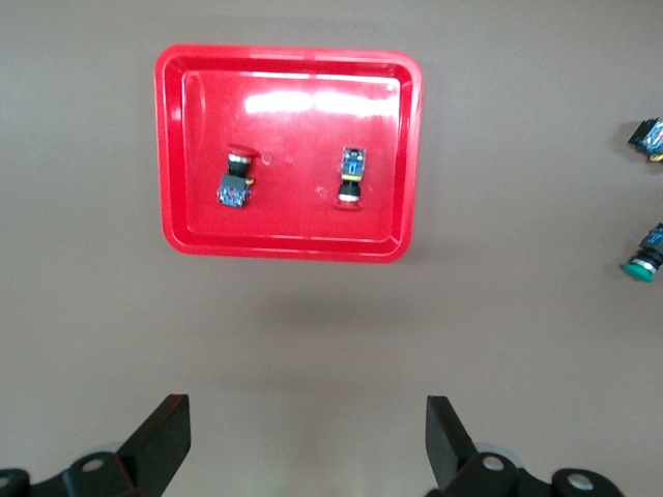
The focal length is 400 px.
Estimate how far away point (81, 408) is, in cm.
63.6
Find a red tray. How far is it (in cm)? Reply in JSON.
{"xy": [295, 106], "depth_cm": 52.4}
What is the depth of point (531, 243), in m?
0.556
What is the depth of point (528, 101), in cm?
51.6
